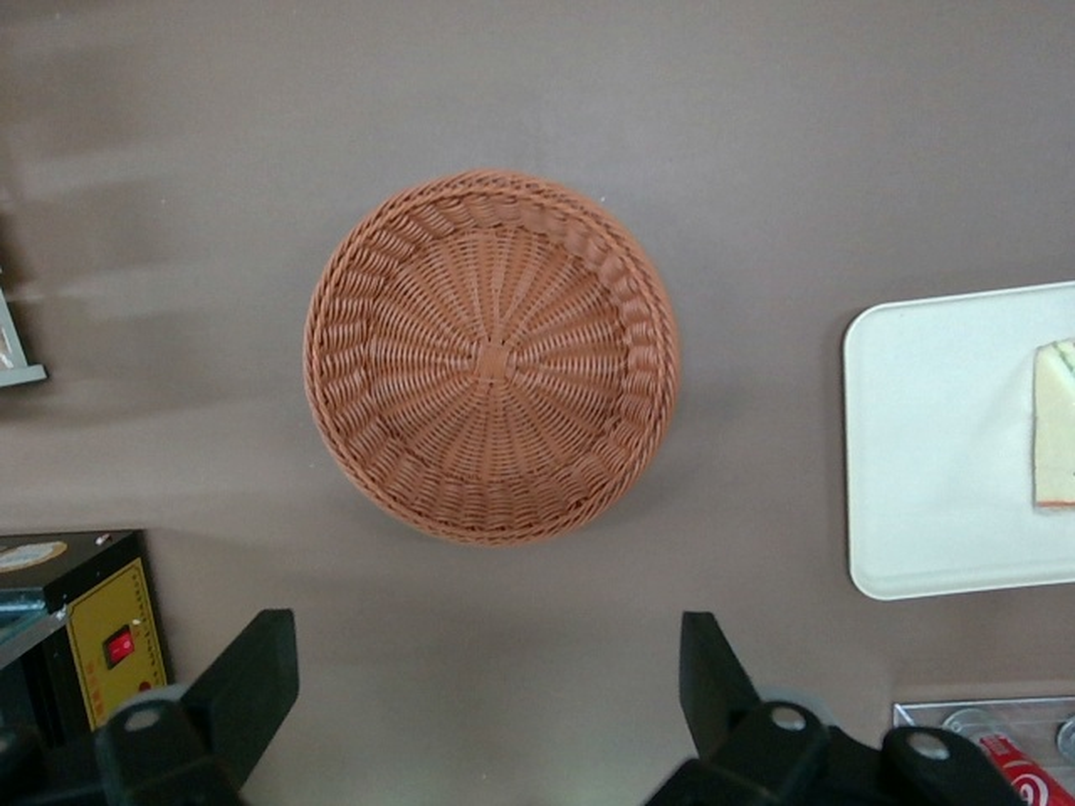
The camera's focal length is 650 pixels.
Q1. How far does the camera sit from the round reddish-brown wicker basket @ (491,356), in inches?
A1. 21.4in

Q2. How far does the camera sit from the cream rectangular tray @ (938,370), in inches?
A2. 21.5in

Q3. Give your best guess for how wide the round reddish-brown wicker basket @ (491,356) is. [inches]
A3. 11.4in

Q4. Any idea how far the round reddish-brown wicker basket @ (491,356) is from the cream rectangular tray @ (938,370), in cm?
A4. 37.6cm

